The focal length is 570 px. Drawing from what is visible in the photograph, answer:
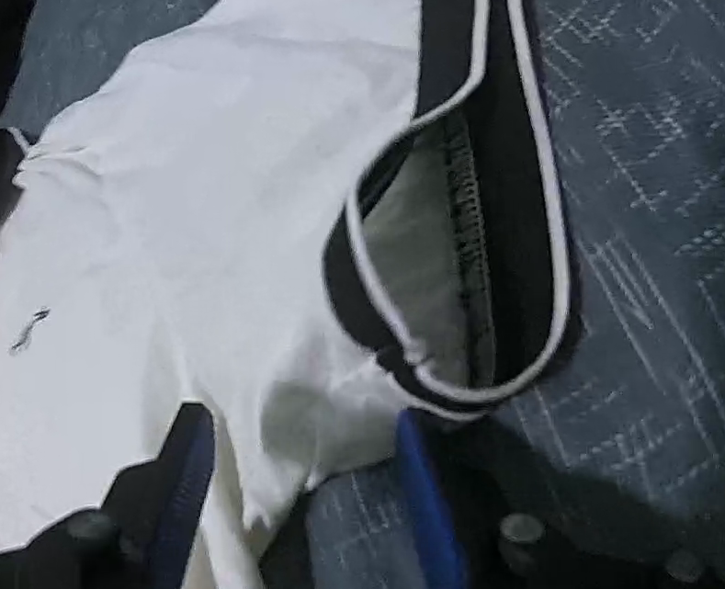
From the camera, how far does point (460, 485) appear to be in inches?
3.53

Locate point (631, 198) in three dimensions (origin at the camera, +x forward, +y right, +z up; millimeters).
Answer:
(103, 54, 19)

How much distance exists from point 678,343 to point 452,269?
0.05m

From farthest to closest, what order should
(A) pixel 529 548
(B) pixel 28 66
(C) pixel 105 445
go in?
(B) pixel 28 66, (C) pixel 105 445, (A) pixel 529 548

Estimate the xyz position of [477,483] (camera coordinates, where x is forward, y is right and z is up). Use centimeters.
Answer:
(9.0, 2.0, -3.2)

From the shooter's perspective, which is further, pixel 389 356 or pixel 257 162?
pixel 257 162

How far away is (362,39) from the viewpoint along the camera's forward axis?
0.14m

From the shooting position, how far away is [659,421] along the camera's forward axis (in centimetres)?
9.2

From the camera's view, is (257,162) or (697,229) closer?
(697,229)

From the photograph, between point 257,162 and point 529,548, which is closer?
point 529,548

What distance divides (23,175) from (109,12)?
10.8 centimetres

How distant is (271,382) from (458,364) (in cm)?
4.5

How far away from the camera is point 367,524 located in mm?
126

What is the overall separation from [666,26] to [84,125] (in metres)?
0.23

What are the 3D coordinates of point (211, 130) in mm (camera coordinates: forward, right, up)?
(162, -45, 49)

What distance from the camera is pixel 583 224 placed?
0.11 meters

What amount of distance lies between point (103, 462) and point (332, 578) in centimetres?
9.5

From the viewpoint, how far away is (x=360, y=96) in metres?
0.13

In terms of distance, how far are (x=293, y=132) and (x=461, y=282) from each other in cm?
5.9

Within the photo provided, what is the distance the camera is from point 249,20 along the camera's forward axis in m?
0.16

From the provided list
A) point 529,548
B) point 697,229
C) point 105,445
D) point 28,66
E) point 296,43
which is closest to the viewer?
point 529,548

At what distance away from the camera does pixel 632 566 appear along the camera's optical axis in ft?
0.23

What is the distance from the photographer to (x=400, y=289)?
11.6 centimetres
